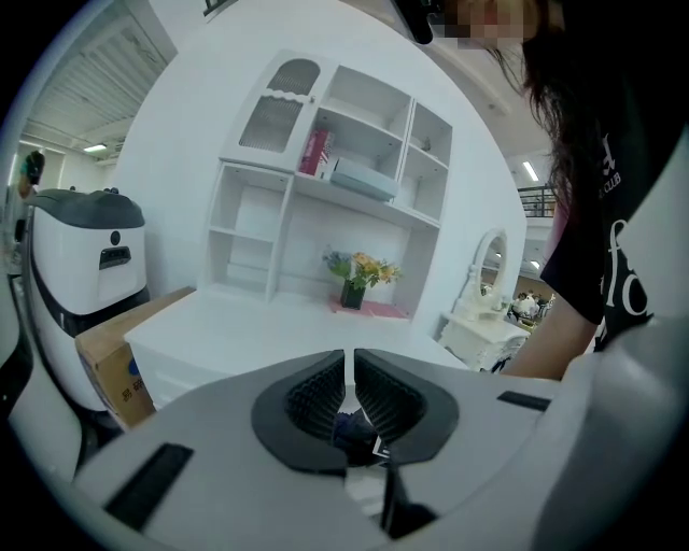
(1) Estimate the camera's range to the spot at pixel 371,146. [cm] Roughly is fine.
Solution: 67 cm
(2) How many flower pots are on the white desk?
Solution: Just one.
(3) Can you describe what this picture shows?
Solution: A black gripper is in front of a white desk with a hutch and a pot of flowers, with a large white and grey machine on the left and a person in a black shirt on the right.
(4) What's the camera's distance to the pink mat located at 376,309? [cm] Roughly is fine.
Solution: 83 cm
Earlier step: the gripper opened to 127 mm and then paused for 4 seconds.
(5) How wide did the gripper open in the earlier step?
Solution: The gripper opened to 127 mm.
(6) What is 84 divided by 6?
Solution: 84 divided by 6 is 14.
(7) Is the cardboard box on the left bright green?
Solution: No, the cardboard box is brown.
